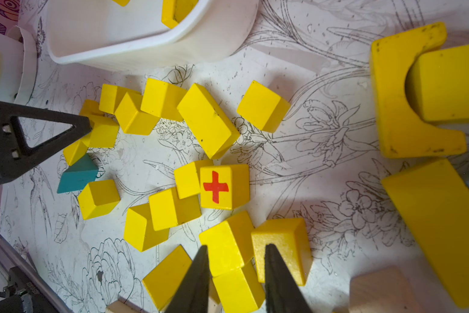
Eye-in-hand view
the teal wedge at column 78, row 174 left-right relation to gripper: Left.
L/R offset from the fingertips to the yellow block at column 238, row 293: Right 0.1 centimetres.
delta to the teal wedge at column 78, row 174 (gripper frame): Left 20.2 centimetres, down 6.4 centimetres and forward 15.2 centimetres.
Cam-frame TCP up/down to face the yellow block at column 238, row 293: Down.
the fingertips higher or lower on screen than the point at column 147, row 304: Higher.
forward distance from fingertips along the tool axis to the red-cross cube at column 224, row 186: 5.5 centimetres.
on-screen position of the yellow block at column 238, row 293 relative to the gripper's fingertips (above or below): Below.
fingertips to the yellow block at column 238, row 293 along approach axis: 2.7 centimetres.
